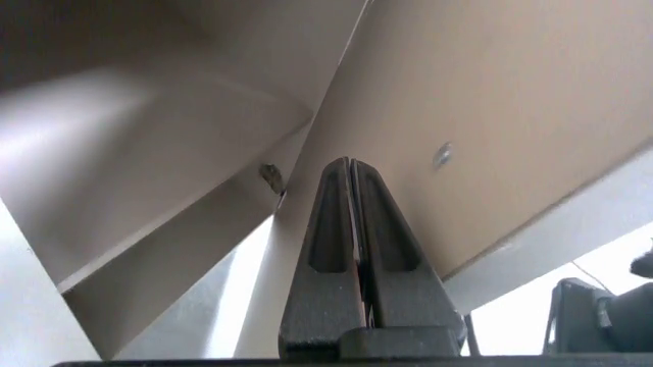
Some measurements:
### What distance is the spot at (141, 346) from the camera at?
It's 56.0 cm away.

### Does the spot at (124, 213) appear deeper in the image than the spot at (288, 21)?
nope

### Of the spot at (45, 199) and the spot at (255, 52), which is a longer way from the camera?
The farther one is the spot at (255, 52).

### Depth of the spot at (112, 293) from the viewer?
Its depth is about 49.6 cm.

### How far is the spot at (227, 109) from where the picture was taken?
I'd estimate 44.9 cm.

### What is the Euclidean distance between the spot at (288, 21) and the spot at (124, 213)?
~33.3 cm

